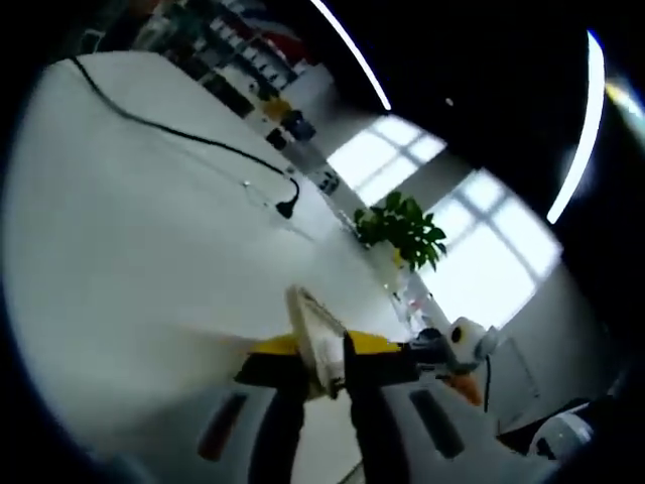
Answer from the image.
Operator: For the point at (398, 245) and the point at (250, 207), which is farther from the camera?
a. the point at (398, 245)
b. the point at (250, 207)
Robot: a
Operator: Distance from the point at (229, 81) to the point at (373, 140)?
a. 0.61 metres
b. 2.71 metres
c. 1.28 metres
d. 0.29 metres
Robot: b
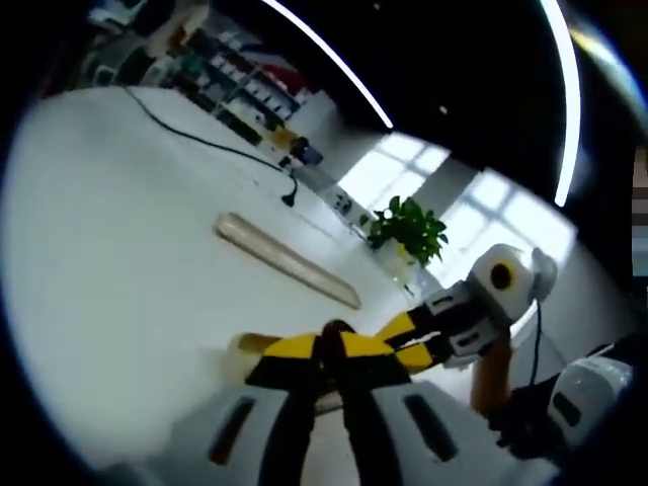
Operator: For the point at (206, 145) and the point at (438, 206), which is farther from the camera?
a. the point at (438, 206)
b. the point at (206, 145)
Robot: a
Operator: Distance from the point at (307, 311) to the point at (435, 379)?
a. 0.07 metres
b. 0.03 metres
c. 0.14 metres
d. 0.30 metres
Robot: d
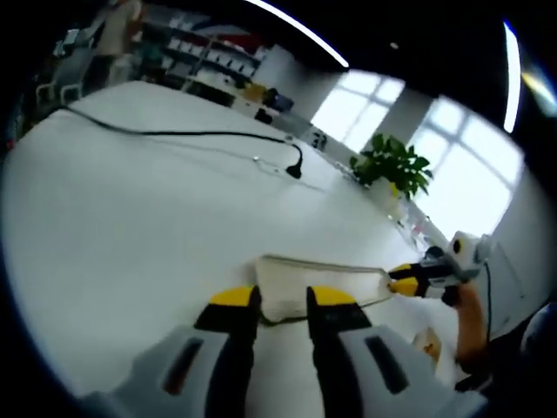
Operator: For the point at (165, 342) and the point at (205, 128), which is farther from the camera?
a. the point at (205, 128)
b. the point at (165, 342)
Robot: a
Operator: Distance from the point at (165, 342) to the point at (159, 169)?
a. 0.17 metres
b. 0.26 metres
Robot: a
